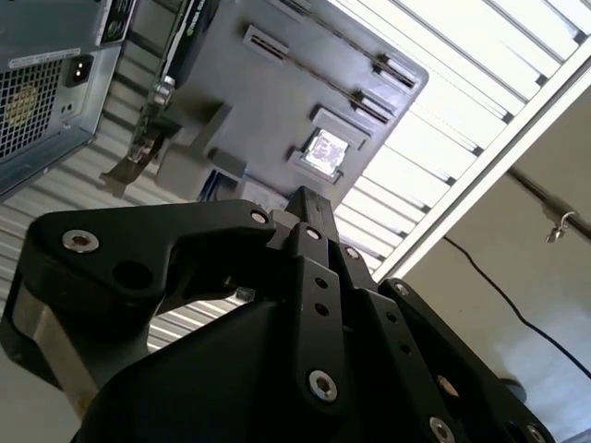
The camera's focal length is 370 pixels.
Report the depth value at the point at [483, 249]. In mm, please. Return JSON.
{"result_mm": 1383}
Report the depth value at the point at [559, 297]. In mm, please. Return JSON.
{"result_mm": 1518}
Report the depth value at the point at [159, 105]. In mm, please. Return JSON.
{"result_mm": 276}
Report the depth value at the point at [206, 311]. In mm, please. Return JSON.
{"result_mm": 486}
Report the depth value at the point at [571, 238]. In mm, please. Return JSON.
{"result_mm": 1348}
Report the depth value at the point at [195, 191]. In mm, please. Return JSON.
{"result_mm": 235}
